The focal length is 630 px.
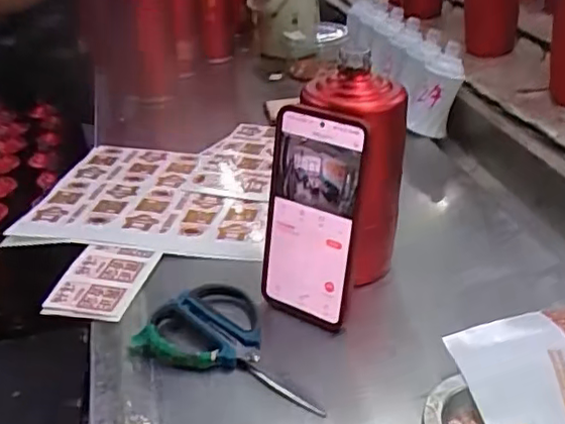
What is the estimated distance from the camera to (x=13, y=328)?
44.59 inches

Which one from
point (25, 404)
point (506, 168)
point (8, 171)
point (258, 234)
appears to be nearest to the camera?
point (258, 234)

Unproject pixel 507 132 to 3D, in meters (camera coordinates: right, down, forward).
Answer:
(0.255, -0.090, 0.705)

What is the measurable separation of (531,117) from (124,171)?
508 mm

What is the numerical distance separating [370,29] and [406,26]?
119mm

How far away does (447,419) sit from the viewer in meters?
0.405

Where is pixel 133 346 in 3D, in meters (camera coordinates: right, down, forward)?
(-0.116, 0.105, 0.501)

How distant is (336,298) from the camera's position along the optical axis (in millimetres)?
499

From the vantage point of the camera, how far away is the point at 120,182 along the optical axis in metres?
0.724

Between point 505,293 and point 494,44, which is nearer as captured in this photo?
point 505,293

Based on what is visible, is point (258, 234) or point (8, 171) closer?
point (258, 234)

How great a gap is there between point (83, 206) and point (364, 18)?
0.588 meters

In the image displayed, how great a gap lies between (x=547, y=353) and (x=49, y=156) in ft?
3.610

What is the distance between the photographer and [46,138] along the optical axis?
4.555 feet

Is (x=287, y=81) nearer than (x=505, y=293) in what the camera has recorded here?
No

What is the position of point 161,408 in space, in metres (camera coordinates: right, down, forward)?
(-0.084, 0.138, 0.450)

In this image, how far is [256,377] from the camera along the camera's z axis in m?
0.468

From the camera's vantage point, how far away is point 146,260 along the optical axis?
1.944 ft

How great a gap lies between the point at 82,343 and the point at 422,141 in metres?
0.623

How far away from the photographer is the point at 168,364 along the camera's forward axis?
48.3 centimetres

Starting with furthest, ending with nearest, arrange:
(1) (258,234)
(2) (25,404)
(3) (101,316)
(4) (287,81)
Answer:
1. (4) (287,81)
2. (2) (25,404)
3. (1) (258,234)
4. (3) (101,316)

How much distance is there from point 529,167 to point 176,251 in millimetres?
386

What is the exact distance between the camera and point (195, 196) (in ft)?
2.315
